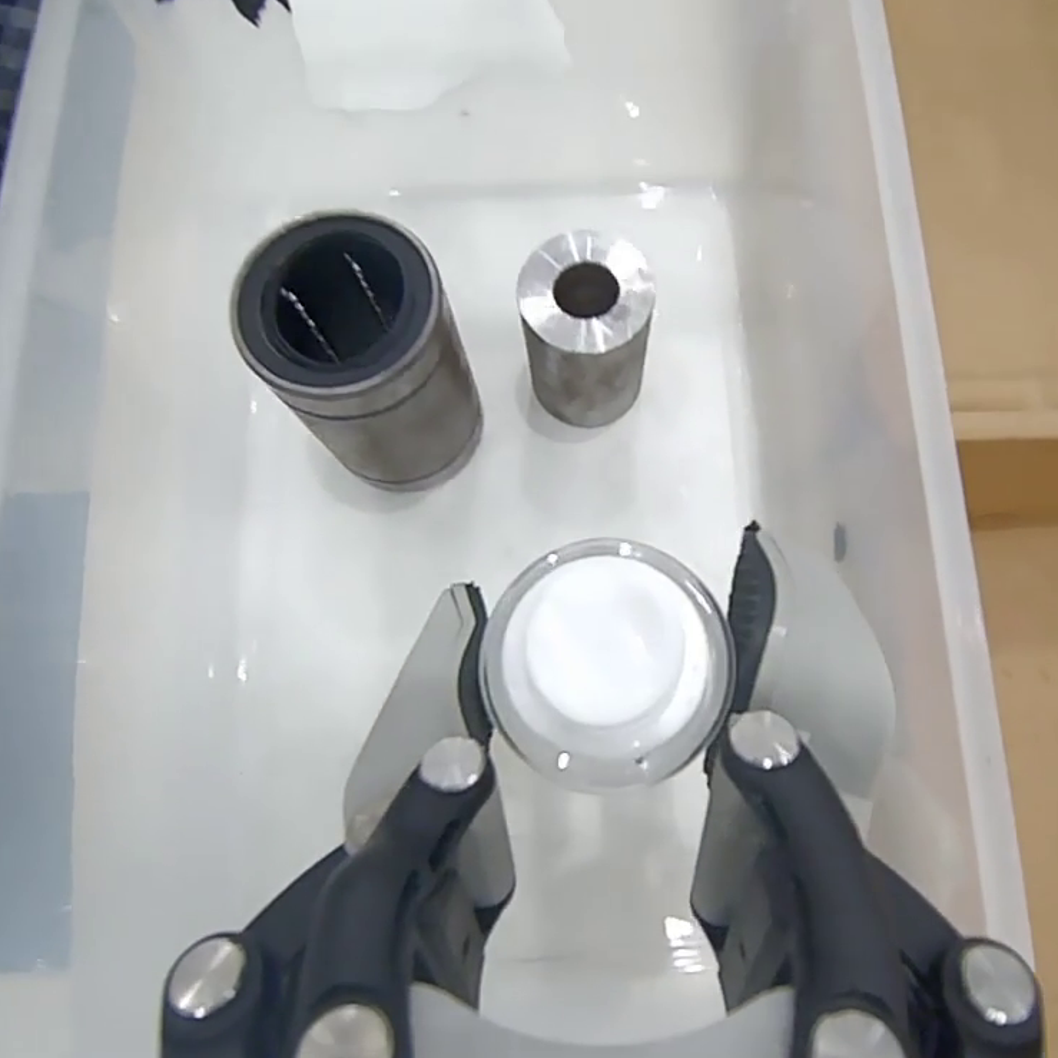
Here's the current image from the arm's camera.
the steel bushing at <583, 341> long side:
2.3 inches.
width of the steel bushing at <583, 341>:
1.4 inches.
